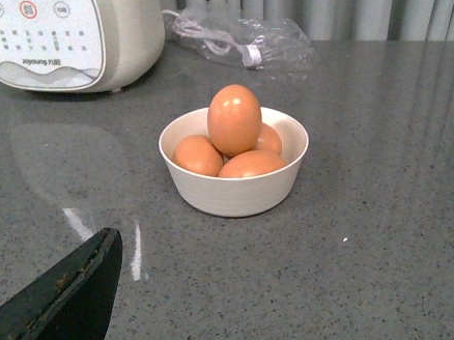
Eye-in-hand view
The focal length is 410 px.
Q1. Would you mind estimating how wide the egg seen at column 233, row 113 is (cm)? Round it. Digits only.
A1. 4

